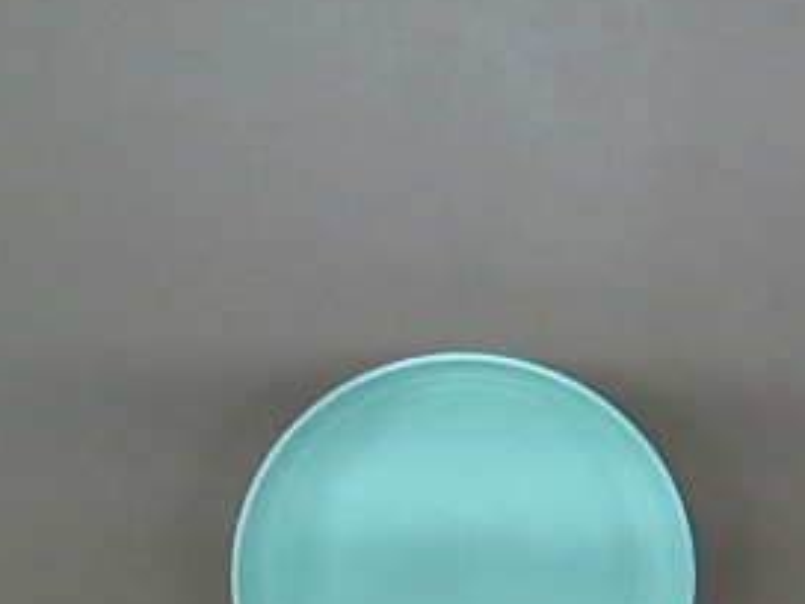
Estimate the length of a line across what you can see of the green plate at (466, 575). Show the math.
True size ≈ 19.8 cm
Edge pixels: (235, 575), (694, 575)
Size in pixels = 694 − 235 = 459 px
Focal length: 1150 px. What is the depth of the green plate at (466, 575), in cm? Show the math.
Distance = focal length × true size / size in pixels = 1150 × 19.8 / 459 = 49.6 cm
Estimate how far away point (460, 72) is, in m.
0.491
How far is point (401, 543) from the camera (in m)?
0.511
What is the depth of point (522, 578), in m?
0.515
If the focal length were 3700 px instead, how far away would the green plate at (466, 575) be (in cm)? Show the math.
Distance = focal length × true size / size in pixels = 3700 × 19.8 / 459 = 159.6 cm
